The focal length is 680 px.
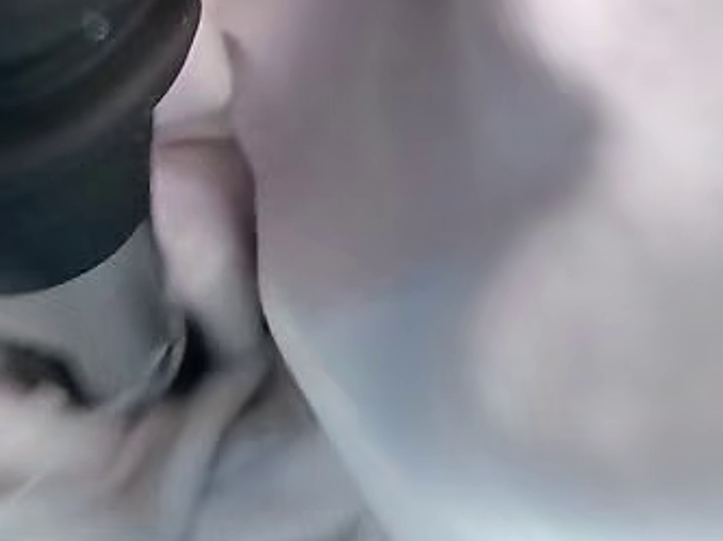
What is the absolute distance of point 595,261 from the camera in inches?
3.03

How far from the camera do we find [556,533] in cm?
7.7

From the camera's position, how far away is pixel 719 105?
80 mm

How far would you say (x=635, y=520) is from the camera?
7.6 cm

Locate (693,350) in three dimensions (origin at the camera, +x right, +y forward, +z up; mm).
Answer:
(33, 76, -8)

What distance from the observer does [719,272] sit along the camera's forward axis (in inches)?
3.02

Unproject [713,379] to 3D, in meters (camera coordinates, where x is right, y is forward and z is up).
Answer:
(0.035, 0.076, -0.011)

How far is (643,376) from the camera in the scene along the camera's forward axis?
7.6 centimetres

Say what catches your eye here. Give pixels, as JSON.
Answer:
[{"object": "white cloth", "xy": [569, 174]}]

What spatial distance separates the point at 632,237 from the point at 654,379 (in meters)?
0.01

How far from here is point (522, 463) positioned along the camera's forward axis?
0.251 ft

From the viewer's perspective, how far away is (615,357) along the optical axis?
0.08 m
